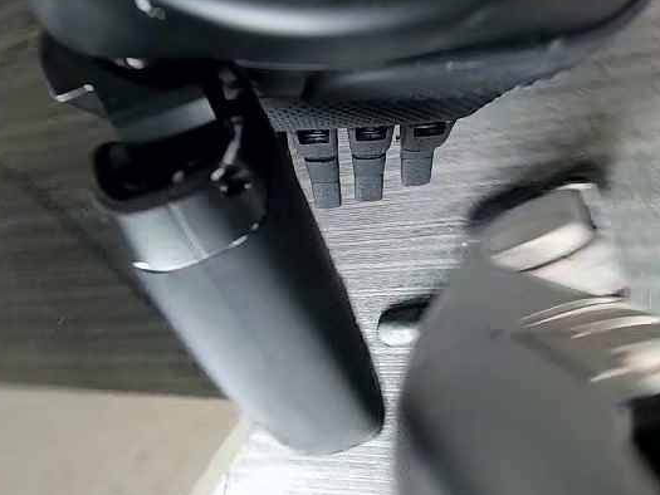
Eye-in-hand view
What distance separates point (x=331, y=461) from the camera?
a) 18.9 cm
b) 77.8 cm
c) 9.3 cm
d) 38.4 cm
b
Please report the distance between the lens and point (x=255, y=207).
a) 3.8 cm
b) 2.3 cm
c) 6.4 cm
c
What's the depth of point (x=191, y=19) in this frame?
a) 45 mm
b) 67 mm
a
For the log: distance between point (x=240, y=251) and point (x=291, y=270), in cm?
1.1 cm
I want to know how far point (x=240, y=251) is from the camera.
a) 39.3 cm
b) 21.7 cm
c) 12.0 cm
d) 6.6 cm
d
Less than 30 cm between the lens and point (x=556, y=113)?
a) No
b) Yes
a
